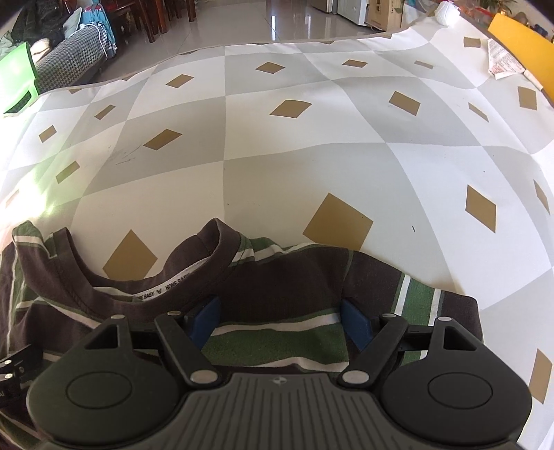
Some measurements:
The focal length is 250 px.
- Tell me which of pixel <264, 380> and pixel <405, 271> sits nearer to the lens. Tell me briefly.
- Looks like pixel <264, 380>.
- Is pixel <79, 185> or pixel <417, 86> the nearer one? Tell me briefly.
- Pixel <79, 185>, it seems.
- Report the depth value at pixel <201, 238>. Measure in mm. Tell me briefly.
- Approximately 173 mm.
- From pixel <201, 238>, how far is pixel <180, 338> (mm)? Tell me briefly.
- 106 mm
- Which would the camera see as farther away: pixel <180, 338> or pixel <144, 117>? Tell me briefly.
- Pixel <144, 117> is the more distant one.
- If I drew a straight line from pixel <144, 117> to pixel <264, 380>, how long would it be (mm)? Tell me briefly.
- Around 413 mm, point to point.
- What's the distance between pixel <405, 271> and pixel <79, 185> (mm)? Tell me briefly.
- It comes to 366 mm.
